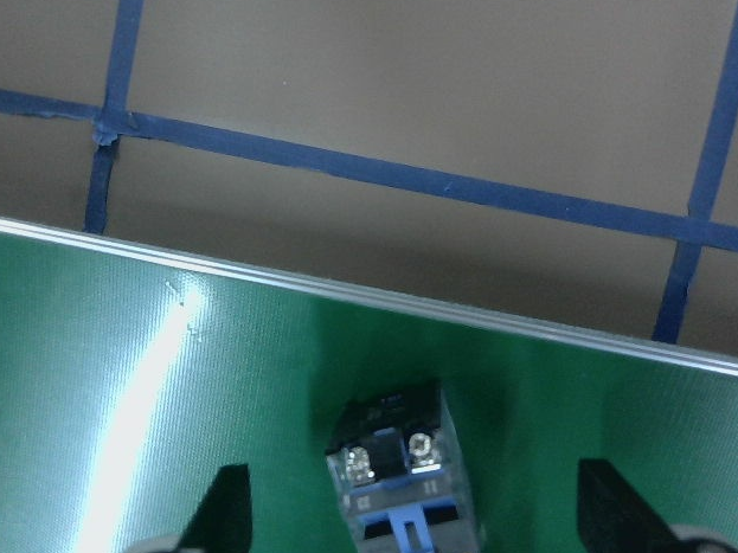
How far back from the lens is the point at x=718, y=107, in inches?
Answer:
It's roughly 8.5 in from the lens.
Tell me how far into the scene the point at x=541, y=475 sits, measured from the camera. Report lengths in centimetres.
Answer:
That's 16.6 cm.
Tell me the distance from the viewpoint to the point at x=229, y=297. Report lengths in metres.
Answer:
0.167 m or so.
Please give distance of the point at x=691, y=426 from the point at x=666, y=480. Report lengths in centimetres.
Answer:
About 1.8 cm.
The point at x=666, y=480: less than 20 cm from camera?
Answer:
yes
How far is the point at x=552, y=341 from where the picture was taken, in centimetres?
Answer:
I'd say 16.0 cm.
